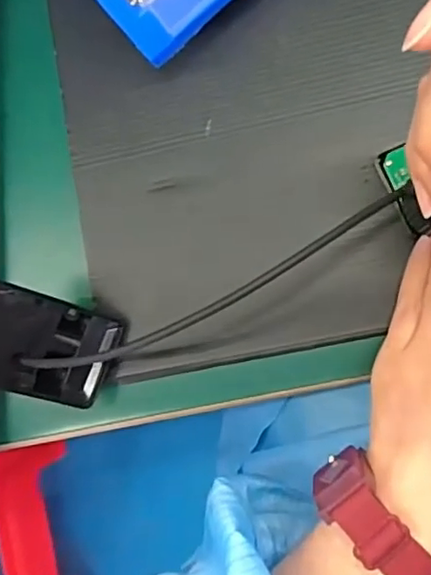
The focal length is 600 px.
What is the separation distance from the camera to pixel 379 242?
30.5cm

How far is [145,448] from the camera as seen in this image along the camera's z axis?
1079 millimetres

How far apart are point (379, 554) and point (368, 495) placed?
0.075 feet

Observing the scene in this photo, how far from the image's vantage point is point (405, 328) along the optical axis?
10.79 inches

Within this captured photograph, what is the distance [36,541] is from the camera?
3.351 ft

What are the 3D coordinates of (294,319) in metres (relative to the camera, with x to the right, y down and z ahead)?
(0.044, 0.016, 0.322)

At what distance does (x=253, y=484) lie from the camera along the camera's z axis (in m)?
0.32

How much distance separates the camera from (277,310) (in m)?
0.32

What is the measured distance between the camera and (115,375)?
329 millimetres

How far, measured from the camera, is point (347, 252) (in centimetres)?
31.1

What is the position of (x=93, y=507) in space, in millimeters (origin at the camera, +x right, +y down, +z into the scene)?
(-198, 365, 1085)

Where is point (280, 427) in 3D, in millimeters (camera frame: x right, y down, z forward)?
(55, 110, 493)

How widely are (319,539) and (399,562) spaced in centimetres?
4.1

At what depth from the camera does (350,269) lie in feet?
1.02
